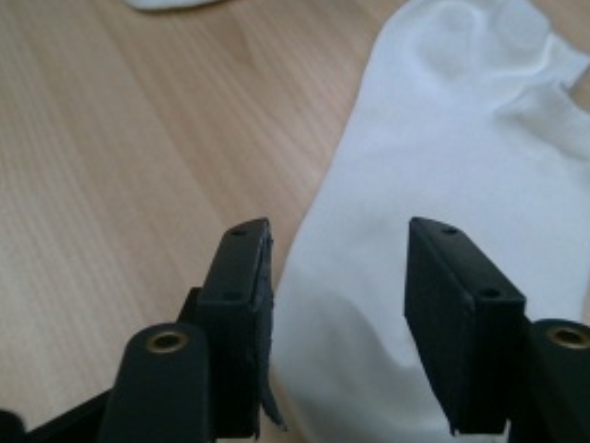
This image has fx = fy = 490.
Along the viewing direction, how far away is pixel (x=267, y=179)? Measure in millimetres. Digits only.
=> 155
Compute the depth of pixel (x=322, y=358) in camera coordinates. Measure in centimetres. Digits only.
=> 10.2
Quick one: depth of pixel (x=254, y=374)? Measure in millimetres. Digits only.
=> 69
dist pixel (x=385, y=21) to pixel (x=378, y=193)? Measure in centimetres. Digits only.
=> 8.5
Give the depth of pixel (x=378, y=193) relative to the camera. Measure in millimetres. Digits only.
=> 148
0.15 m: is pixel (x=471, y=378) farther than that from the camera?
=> No
